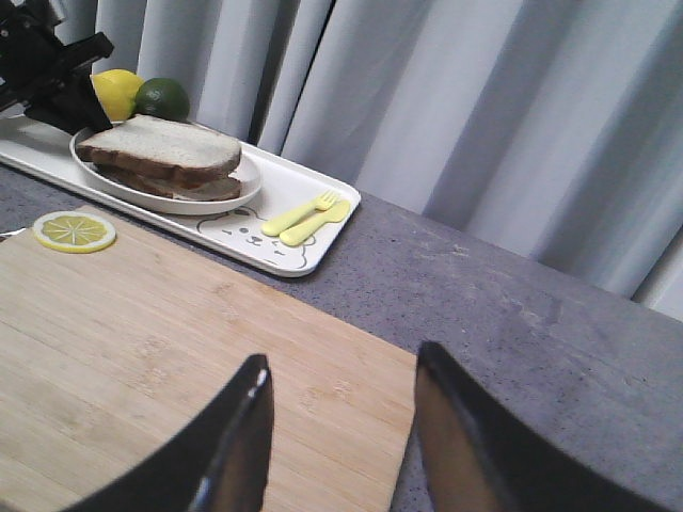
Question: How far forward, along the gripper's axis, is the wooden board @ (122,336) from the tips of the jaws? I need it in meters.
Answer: 0.201m.

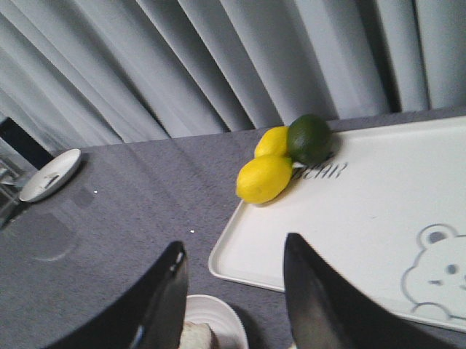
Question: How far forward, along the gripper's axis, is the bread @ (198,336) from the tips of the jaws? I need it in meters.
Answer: 0.176m.

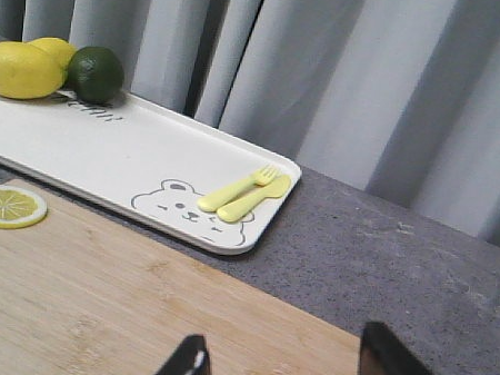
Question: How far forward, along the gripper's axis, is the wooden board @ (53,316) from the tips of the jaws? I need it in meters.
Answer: 0.202m.

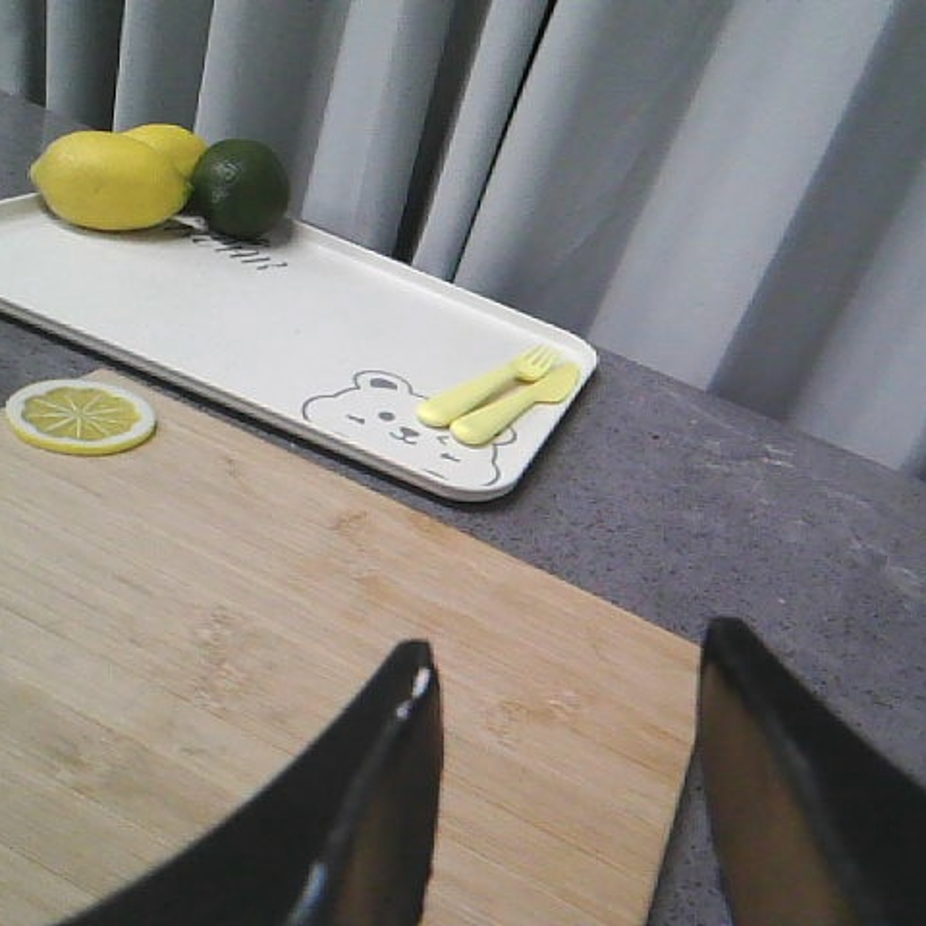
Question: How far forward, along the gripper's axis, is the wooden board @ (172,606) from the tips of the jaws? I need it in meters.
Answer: 0.203m.

